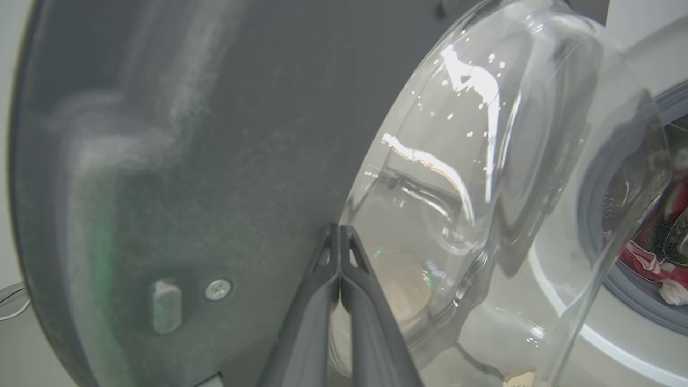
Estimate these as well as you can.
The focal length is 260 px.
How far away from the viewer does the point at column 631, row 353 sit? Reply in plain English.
Relative to the camera, the point at column 631, row 353 sits at a depth of 35.9 centimetres.

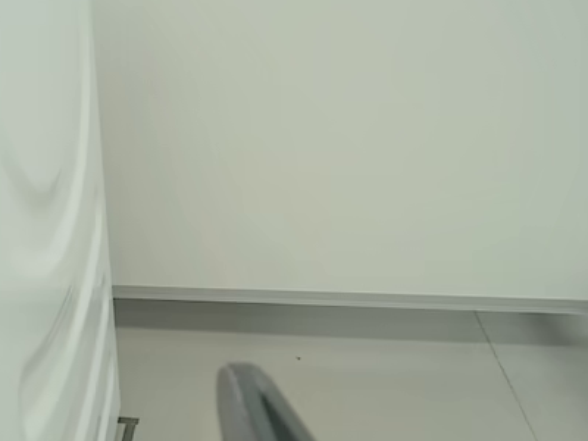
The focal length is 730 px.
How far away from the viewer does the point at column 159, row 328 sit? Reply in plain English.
Relative to the camera, the point at column 159, row 328 sits at a depth of 103.6 centimetres.

